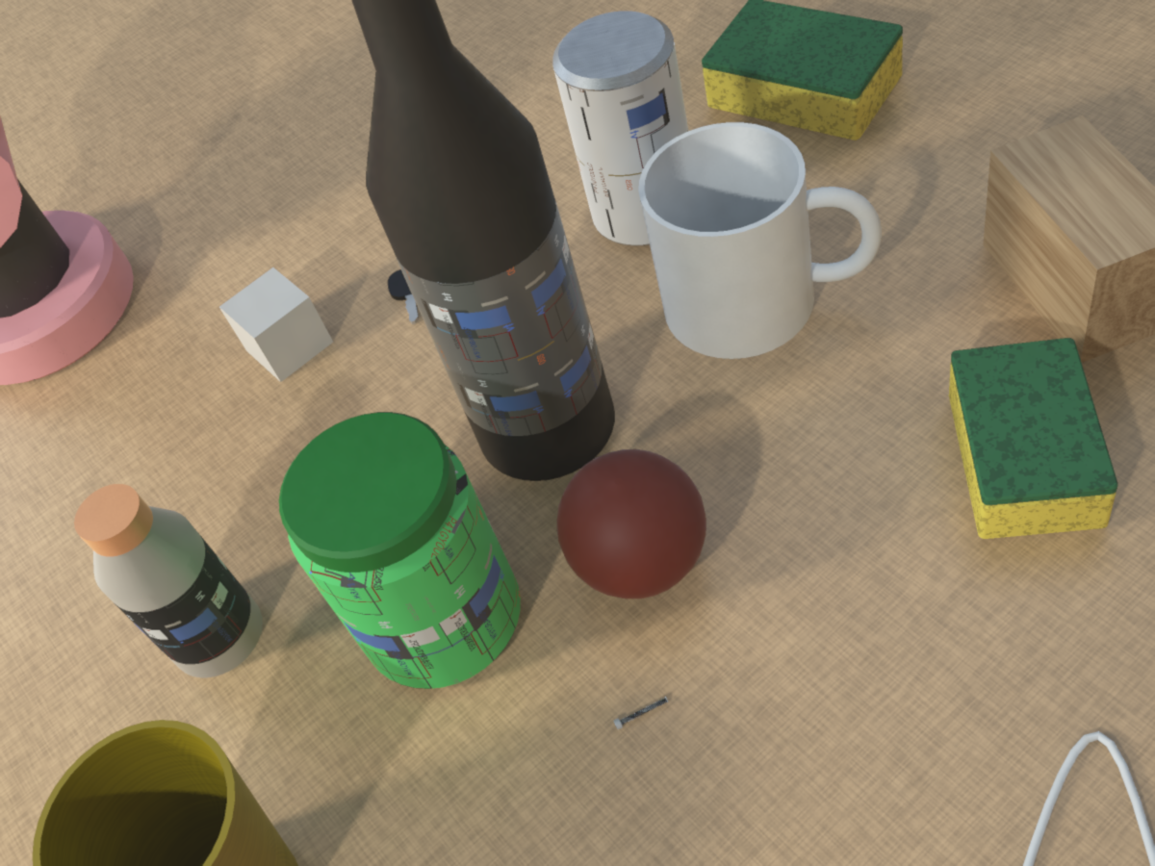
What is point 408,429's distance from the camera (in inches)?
20.67

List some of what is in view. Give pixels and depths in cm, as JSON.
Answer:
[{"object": "ball", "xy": [631, 523], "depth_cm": 54.2}, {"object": "block", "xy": [276, 323], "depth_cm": 70.3}]

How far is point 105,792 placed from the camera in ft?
1.633

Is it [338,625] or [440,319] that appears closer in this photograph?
[440,319]

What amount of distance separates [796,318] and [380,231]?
0.285m

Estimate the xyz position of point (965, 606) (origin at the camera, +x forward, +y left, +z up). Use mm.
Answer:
(556, -175, -78)

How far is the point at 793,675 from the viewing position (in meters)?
0.553

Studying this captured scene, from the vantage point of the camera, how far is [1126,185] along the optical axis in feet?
1.963

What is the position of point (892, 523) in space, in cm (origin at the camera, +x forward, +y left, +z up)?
(58.9, -15.1, -4.3)

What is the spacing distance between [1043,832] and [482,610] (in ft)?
0.818

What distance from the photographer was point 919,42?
2.620 feet

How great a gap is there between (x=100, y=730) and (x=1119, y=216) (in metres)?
0.553

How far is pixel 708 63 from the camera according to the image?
77.0 cm

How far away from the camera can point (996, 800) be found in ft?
1.649

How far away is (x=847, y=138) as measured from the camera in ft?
2.474

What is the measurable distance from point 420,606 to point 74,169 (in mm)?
553

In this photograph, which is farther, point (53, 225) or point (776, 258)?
point (53, 225)

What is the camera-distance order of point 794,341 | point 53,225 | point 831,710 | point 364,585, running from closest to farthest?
point 364,585 → point 831,710 → point 794,341 → point 53,225
